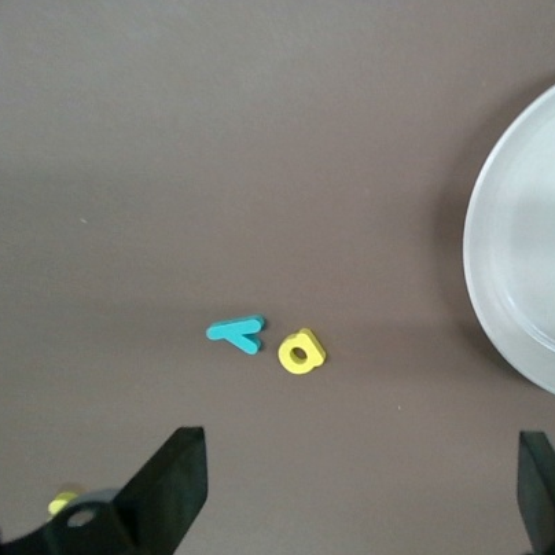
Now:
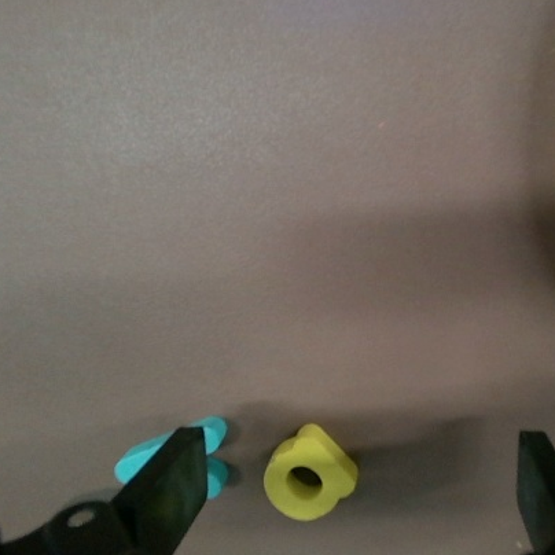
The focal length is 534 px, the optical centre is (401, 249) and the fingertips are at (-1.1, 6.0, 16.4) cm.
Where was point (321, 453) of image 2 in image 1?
[309, 342]
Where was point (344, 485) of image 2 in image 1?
[318, 359]
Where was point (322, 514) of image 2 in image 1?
[305, 372]
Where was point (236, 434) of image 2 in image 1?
[268, 325]
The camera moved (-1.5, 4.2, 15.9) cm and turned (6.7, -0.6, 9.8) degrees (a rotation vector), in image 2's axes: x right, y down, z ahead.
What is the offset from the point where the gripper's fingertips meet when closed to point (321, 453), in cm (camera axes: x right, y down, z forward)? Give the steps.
Match in image 1: (309, 342)
Lens distortion: small
Without the rotation = (309, 342) rotated by (-6.7, 0.6, -9.8) degrees = (335, 422)
Disparity in y = 422 − 453 = -31 px
Pixels from centre = 422 − 249 = 173 px
Depth = (focal length × move down − pixels from centre × move ahead) ÷ disparity = (534 × 4.2 − 173 × 15.9) ÷ (-31) = (2242.8 − 2750.7) ÷ (-31) = -507.9 ÷ (-31) = 16.4 cm
Right of the camera = (x − centre x) × depth ÷ focal length = (321 − 401) × 16.4 ÷ 534 = -2.5 cm
Down from the camera = (y − centre y) × depth ÷ focal length = (453 − 249) × 16.4 ÷ 534 = 6.3 cm
From the fingertips = (right, down, depth) − fingertips = (-2.5, 6.3, 16.4) − (-1.1, 6.0, 16.4) = (-1.4, 0.3, 0.0) cm
Would closing now pinch that exact spot? yes
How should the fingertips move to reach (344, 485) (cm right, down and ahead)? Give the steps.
Match in image 1: (318, 359)
Lens distortion: small
Without the rotation = (318, 359) rotated by (-6.7, 0.6, -9.8) degrees = (347, 438)
Disparity in y = 438 − 485 = -47 px
Pixels from centre = 438 − 249 = 189 px
Depth = (focal length × move down − pixels from centre × move ahead) ÷ disparity = (534 × 4.2 − 189 × 15.9) ÷ (-47) = (2242.8 − 3005.1) ÷ (-47) = -762.3 ÷ (-47) = 16.2 cm
Right of the camera = (x − centre x) × depth ÷ focal length = (344 − 401) × 16.2 ÷ 534 = -1.7 cm
Down from the camera = (y − centre y) × depth ÷ focal length = (485 − 249) × 16.2 ÷ 534 = 7.2 cm
From the fingertips = (right, down, depth) − fingertips = (-1.7, 7.2, 16.2) − (-1.1, 6.0, 16.4) = (-0.6, 1.2, -0.2) cm
Would closing now pinch that exact spot? maybe
